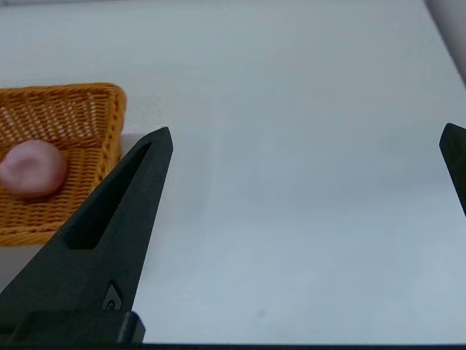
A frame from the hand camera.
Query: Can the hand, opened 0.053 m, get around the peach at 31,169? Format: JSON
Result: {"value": false}
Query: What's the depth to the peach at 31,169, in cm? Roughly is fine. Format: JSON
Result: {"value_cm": 42}
